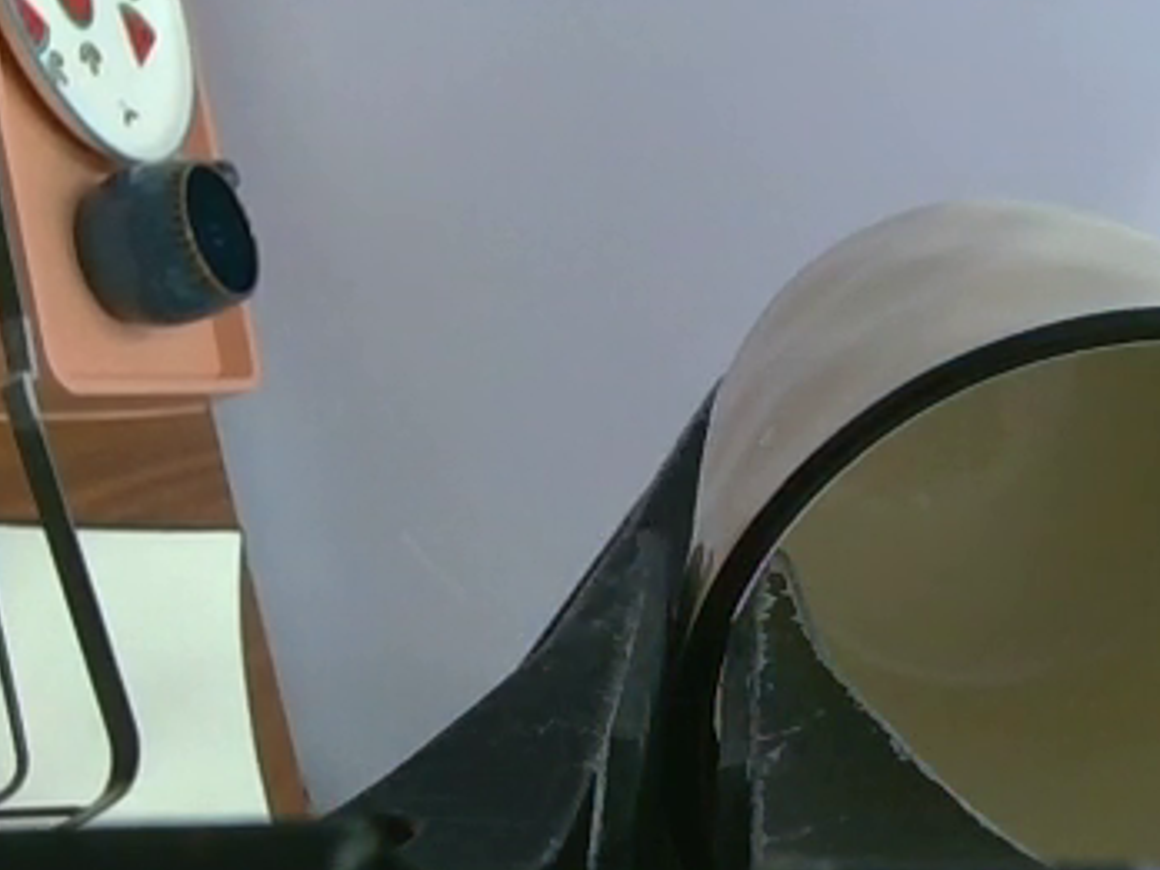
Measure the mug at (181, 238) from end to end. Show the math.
Real size ≈ 8.8 cm
Opposite edges: (83, 263), (248, 222)
Size in pixels = √((248 - 83)² + (263 - 222)²) = 170 px
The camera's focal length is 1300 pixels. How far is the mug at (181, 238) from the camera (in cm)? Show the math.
Distance from the camera = focal length · real size / size in pixels = 1300 · 8.8 / 170 = 67.3 cm
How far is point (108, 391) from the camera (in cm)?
61.8
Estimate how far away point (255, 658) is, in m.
0.79
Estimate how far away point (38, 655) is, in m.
0.52
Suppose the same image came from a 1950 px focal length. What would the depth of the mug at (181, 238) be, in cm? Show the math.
Distance from the camera = focal length · real size / size in pixels = 1950 · 8.8 / 170 = 100.9 cm
